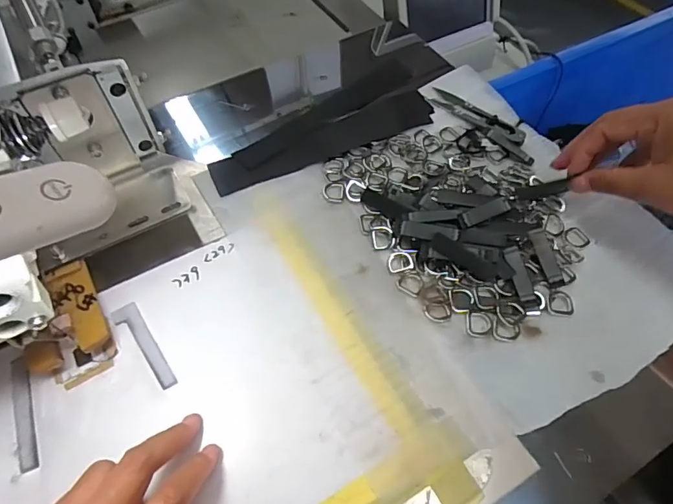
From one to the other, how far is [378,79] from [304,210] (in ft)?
0.581

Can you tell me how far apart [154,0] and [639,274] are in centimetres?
53.9

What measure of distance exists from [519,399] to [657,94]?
2.200ft

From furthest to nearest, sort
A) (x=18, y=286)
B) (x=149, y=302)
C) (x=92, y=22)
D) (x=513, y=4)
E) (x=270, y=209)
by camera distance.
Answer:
(x=513, y=4) → (x=92, y=22) → (x=270, y=209) → (x=149, y=302) → (x=18, y=286)

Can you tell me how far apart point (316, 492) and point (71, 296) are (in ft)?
0.667

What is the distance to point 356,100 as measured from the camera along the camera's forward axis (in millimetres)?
447

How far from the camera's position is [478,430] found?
0.285 m

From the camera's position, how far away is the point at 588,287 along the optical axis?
13.18 inches

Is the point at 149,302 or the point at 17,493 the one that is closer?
the point at 17,493

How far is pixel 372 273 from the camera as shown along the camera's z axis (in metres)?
0.344

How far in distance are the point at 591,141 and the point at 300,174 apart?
0.222 metres

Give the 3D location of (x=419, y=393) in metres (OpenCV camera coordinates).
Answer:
(0.053, 0.091, 0.297)

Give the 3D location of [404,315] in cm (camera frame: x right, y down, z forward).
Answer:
(4.8, 4.4, 32.6)

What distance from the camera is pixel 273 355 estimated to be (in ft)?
1.019

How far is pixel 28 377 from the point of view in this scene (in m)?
0.302

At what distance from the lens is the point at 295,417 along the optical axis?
0.952 ft

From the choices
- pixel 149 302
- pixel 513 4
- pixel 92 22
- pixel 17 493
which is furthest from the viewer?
pixel 513 4

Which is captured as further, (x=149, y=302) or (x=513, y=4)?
(x=513, y=4)

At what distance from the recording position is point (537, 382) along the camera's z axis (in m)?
0.301

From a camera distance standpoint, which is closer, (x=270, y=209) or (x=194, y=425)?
(x=194, y=425)

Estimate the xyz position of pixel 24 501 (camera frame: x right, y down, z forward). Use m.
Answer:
(-0.180, 0.144, 0.268)

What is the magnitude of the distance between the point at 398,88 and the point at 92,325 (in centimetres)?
34.0

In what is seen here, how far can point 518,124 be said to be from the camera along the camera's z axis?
42.3 centimetres
